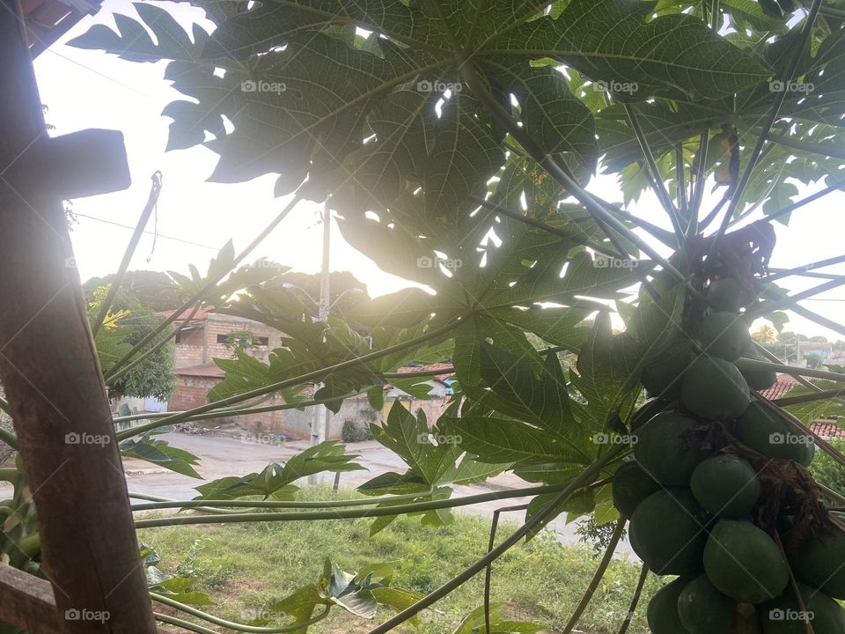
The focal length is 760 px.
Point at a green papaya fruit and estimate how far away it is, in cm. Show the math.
Pixel: (669, 532)
Edge pixels: (663, 490), (675, 573)
Size in pixels = √((675 − 663)² + (573 − 490)²) = 84 px
Actual size ≈ 13.4 cm
Depth = focal length × actual size ÷ size in pixels = 760 × 13.4 ÷ 84 = 121.2 cm
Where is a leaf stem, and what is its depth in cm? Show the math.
Pixel: (356, 511)
Edge pixels: (135, 525), (603, 465)
Size in pixels = √((603 − 135)² + (525 − 465)²) = 472 px
Actual size ≈ 81.6 cm
Depth = focal length × actual size ÷ size in pixels = 760 × 81.6 ÷ 472 = 131.4 cm
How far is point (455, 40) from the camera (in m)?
1.226
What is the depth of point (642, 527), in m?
1.205
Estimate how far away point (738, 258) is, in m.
1.235
